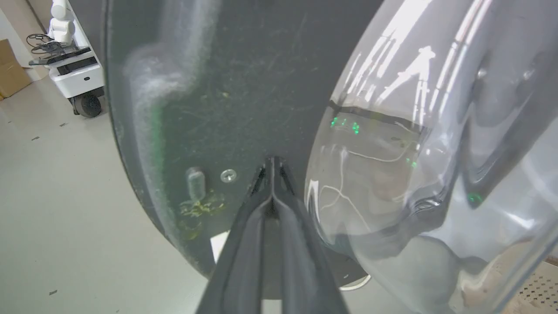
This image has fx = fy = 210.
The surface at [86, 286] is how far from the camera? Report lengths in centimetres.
~54.7 centimetres.

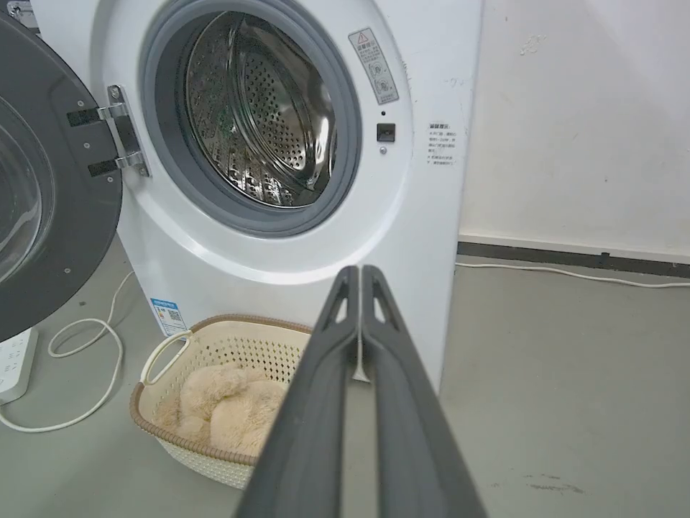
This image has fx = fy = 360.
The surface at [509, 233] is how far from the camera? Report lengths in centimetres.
~97.8 centimetres.

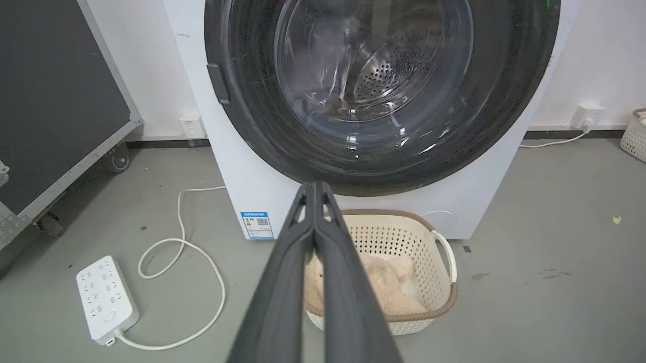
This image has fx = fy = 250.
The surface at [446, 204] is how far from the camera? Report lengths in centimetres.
~56.7 centimetres.

